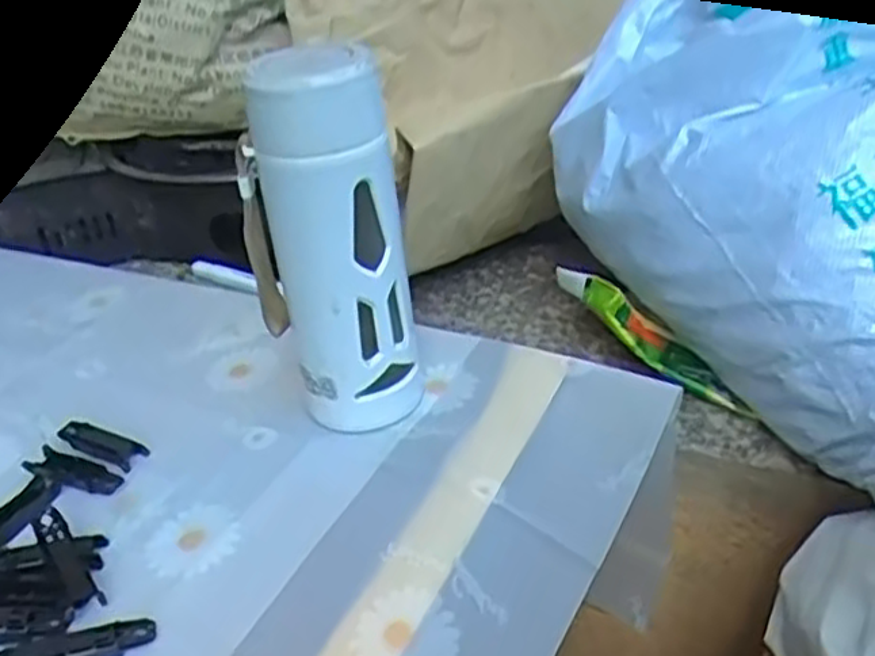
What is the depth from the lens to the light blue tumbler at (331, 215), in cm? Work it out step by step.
Opposite edges: (305, 44), (360, 433)
True span across the view: about 21.7 cm
Span in the image = sqrt((360 - 305)^2 + (433 - 44)^2) = 393 px
Focal length: about 860 px
Depth = focal length * true span / span in the image = 860 * 21.7 / 393 = 47.5 cm
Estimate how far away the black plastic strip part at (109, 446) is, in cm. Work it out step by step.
Opposite edges: (70, 421), (147, 456)
True span across the view: about 5.1 cm
Span in the image = sqrt((147 - 70)^2 + (456 - 421)^2) = 85 px
Depth = focal length * true span / span in the image = 860 * 5.1 / 85 = 51.6 cm
